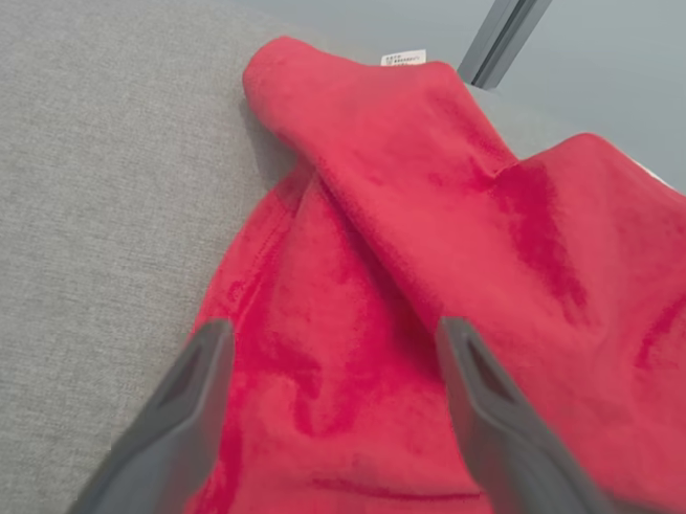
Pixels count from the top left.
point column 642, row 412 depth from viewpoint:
20.0 centimeters
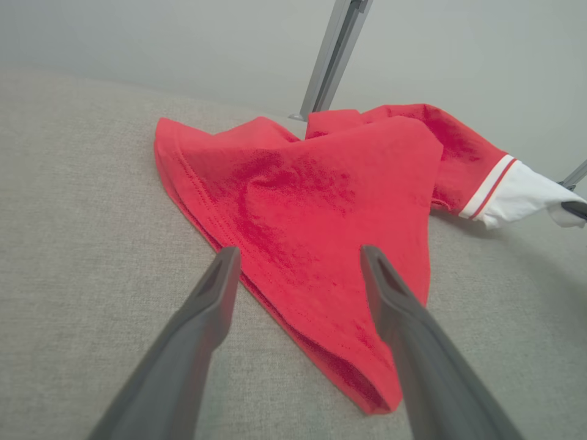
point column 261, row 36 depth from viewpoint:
57.6 centimeters
